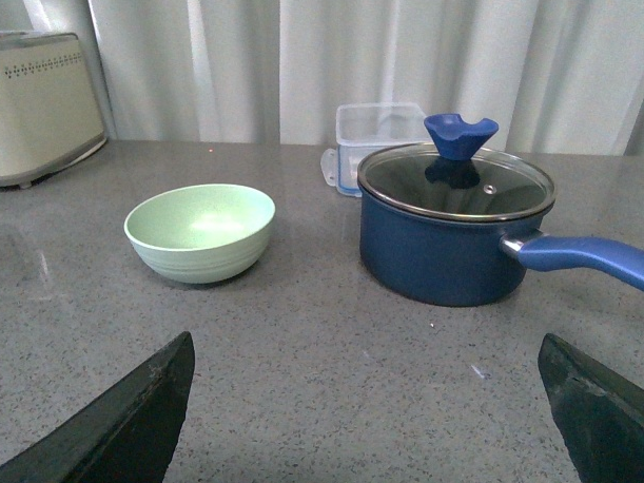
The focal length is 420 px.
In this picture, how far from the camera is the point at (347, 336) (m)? 0.320 metres from the camera.
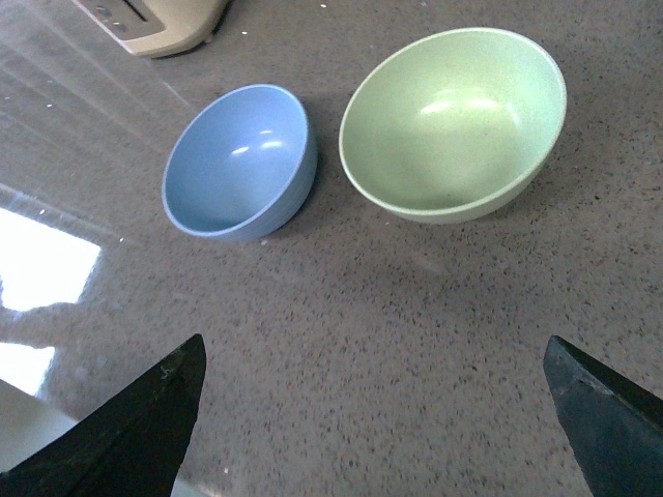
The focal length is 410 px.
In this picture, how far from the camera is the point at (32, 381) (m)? 0.402 metres from the camera.
